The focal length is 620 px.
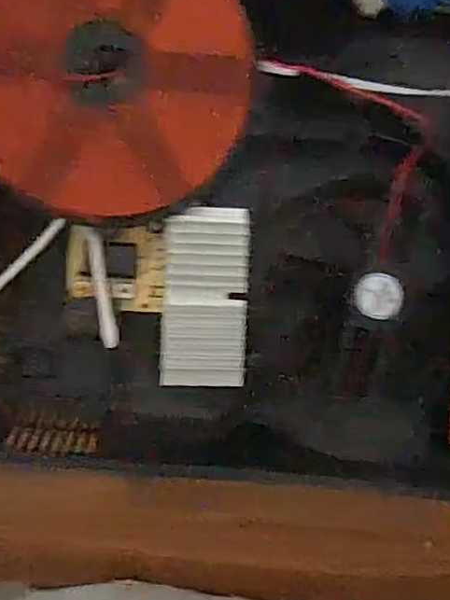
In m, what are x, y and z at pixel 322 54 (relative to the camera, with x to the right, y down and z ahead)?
(0.053, -0.133, 0.338)

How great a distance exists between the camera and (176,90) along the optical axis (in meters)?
0.331

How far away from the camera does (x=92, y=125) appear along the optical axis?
1.067 feet

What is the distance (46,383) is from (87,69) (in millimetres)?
168

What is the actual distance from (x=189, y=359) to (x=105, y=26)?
17.8 centimetres

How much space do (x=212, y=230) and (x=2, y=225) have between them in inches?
4.34

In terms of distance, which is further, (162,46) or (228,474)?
(228,474)

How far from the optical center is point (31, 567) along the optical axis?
1.105 feet

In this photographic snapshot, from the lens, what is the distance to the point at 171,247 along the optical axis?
0.344 m

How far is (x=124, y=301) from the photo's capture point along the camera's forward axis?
13.73 inches

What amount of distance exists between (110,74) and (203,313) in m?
0.135

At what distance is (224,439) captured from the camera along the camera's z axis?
35.7 centimetres

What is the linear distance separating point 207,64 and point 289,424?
8.10 inches

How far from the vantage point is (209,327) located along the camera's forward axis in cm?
34.7

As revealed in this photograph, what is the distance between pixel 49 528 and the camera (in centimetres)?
33.6

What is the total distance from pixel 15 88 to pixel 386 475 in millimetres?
293

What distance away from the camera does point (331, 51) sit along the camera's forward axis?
1.110ft

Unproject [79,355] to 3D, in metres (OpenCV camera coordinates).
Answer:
(-0.081, 0.031, 0.345)

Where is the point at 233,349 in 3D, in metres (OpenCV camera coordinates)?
(0.005, 0.028, 0.347)

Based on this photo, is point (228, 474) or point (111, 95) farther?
point (228, 474)
